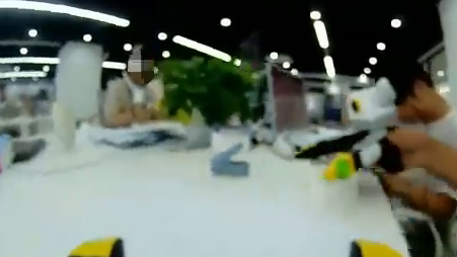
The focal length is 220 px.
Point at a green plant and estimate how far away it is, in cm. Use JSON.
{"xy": [212, 85], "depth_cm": 54.2}
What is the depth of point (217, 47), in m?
5.26
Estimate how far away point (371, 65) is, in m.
4.81
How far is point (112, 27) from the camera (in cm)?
381.8
